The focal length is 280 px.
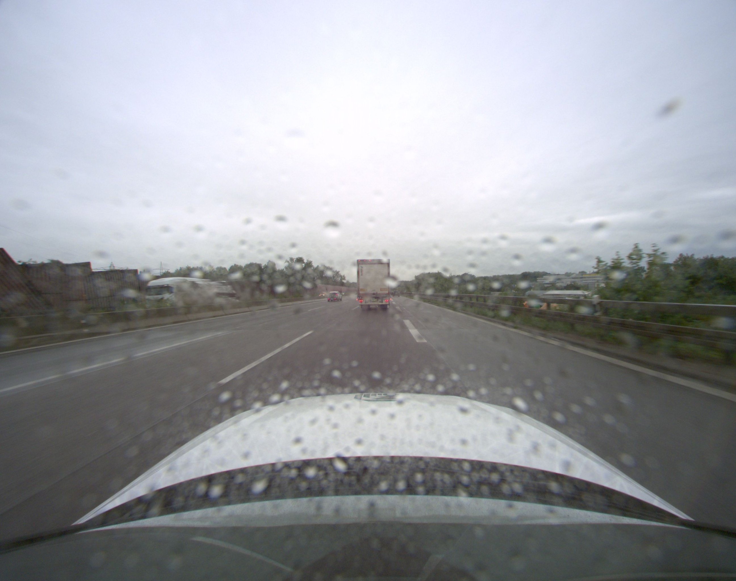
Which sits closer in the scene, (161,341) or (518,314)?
(161,341)

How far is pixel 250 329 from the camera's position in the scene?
1118 centimetres

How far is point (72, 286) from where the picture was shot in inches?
1127

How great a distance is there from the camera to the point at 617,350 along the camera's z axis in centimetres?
624

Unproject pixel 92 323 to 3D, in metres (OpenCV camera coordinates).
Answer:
(-10.59, 1.29, 10.38)

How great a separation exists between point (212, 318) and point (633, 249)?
858 inches

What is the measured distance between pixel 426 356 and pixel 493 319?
27.7 feet

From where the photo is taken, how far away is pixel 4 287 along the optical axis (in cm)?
2335

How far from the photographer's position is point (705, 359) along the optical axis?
17.1 ft

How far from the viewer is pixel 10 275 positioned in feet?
78.0

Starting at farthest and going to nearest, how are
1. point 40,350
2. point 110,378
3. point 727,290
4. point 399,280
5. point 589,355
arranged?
point 727,290 > point 399,280 > point 40,350 > point 589,355 > point 110,378

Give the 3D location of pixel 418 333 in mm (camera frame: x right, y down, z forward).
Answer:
(1598, 1539, 9705)

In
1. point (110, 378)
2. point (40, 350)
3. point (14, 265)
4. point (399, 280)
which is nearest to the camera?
point (110, 378)

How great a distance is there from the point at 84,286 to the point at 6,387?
35.4 m

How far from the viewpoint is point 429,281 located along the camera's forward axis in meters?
70.5

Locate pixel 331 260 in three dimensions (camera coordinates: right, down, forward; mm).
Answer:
(-3076, -2124, 20461)

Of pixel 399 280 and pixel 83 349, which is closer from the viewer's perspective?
pixel 83 349

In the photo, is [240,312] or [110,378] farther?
[240,312]

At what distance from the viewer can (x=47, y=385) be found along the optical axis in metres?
4.72

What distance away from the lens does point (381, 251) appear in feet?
67.4

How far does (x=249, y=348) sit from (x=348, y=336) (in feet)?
9.80

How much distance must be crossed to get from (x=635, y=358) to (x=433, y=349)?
4137mm

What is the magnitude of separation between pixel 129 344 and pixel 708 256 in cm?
5950
